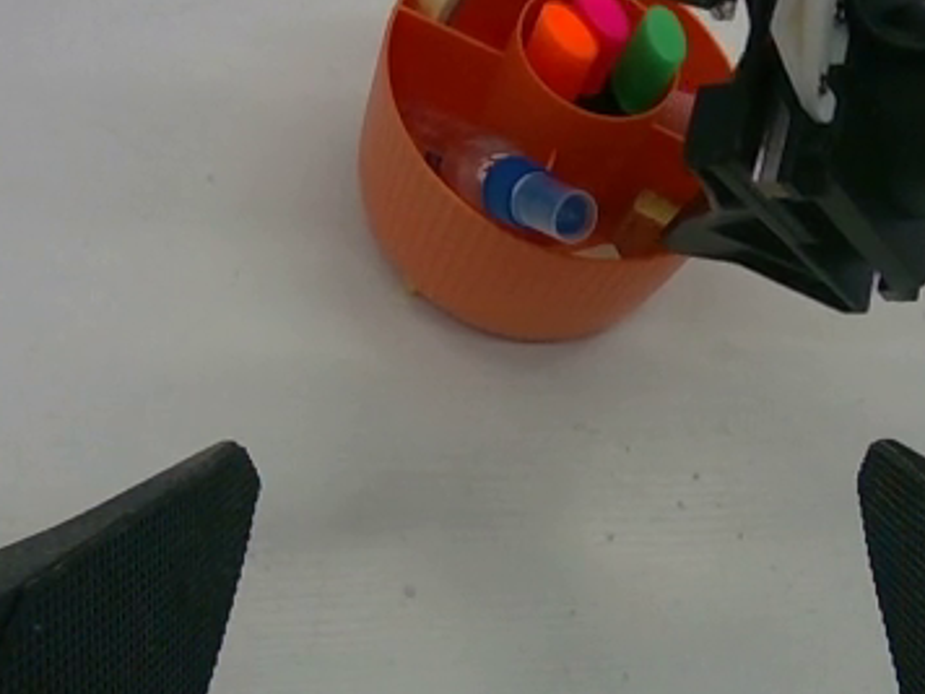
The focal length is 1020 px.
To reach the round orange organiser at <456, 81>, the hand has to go left.
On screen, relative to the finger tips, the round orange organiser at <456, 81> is higher.
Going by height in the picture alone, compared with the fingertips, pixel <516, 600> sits lower.
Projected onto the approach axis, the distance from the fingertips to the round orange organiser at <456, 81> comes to 10.0 inches.
